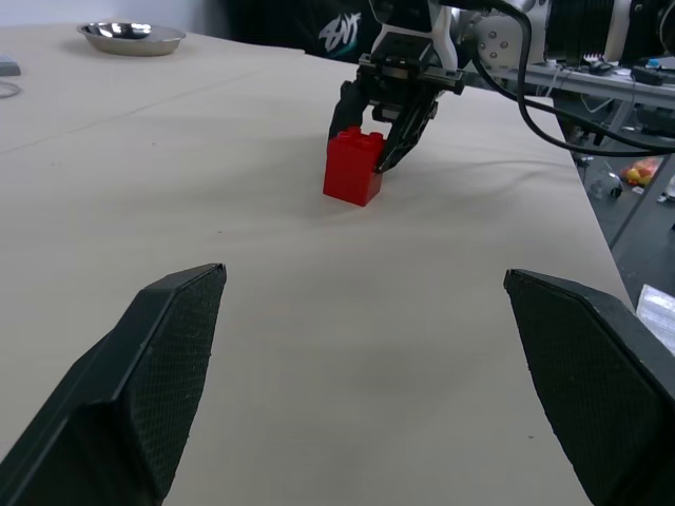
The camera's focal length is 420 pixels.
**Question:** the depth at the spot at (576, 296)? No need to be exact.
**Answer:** Close to 77 millimeters.

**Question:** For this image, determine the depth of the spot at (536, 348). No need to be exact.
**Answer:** I'd estimate 88 millimeters.

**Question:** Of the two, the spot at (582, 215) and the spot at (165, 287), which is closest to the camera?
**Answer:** That would be the spot at (165, 287).

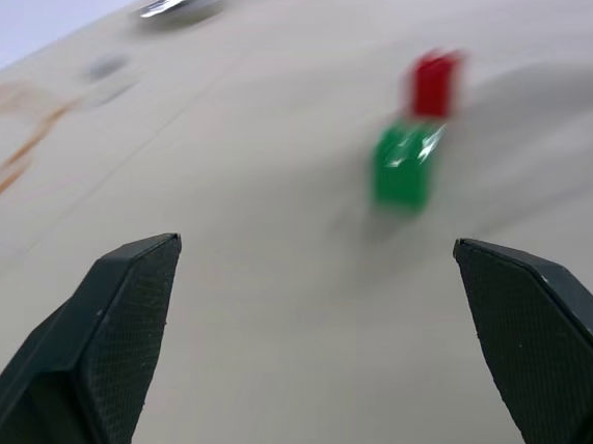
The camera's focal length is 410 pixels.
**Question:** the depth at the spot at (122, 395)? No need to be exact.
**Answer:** Close to 66 millimeters.

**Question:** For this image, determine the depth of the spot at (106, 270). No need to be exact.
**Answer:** I'd estimate 71 millimeters.

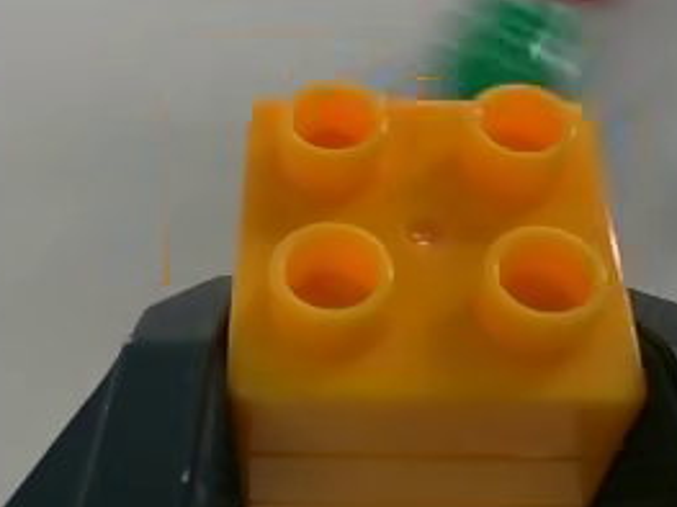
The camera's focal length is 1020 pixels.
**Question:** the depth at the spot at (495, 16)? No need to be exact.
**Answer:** Close to 304 millimeters.

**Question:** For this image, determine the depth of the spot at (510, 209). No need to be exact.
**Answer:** I'd estimate 88 millimeters.

